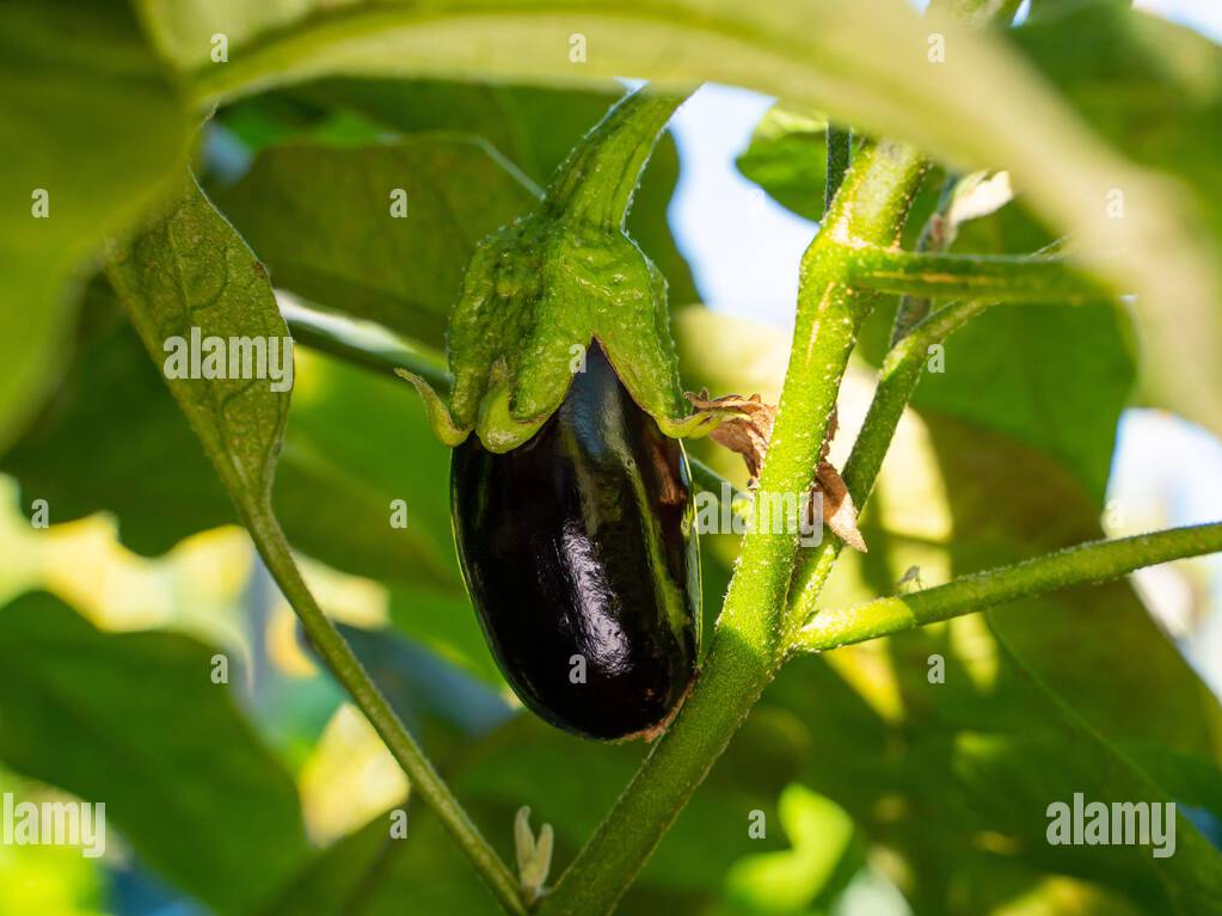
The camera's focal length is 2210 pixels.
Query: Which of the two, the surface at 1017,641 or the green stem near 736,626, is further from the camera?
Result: The surface at 1017,641.
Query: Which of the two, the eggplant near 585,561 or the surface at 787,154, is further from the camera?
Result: The surface at 787,154.
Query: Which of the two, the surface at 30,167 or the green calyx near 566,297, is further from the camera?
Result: The green calyx near 566,297.
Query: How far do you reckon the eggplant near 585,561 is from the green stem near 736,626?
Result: Roughly 42 mm.
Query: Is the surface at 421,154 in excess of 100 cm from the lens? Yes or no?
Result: No.
